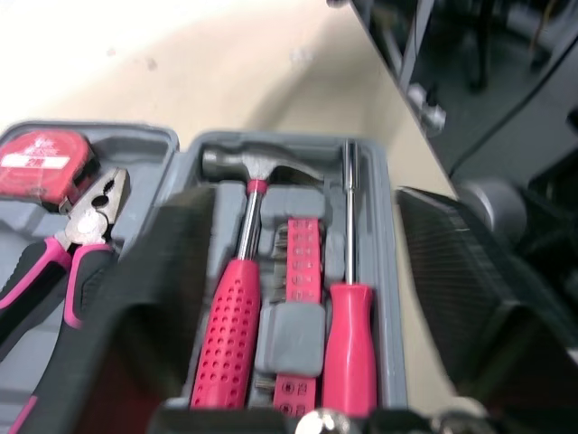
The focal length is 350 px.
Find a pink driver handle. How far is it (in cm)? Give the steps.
Location: (349, 380)
Edge pixels: (327, 348), (373, 351)
Span in the image = √((373 − 327)² + (351 − 348)²) = 46 px
Real span ≈ 1.8 cm
Depth = focal length × real span / span in the image = 350 × 1.8 / 46 = 13.7 cm
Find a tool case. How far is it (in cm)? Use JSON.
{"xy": [163, 172], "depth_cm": 21.0}
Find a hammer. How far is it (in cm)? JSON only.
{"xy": [259, 165], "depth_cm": 20.8}
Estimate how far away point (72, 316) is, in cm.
15.4
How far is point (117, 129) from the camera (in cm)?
23.0
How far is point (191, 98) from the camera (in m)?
0.285
